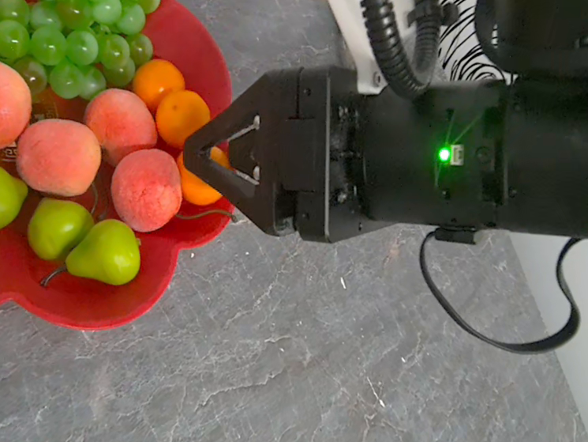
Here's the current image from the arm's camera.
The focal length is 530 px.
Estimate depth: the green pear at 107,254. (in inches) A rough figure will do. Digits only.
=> 10
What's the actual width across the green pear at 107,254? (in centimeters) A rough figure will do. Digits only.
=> 3
